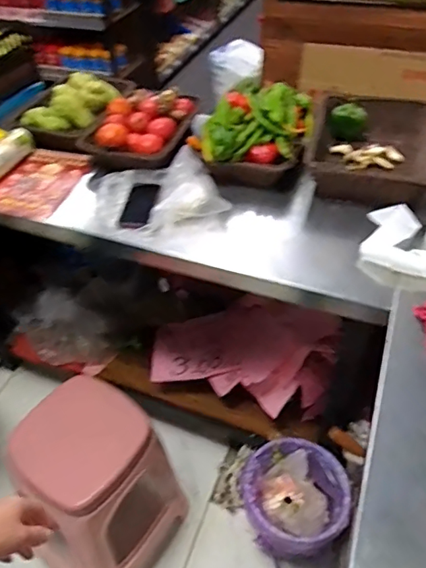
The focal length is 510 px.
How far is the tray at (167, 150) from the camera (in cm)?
134.9
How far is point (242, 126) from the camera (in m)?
1.175
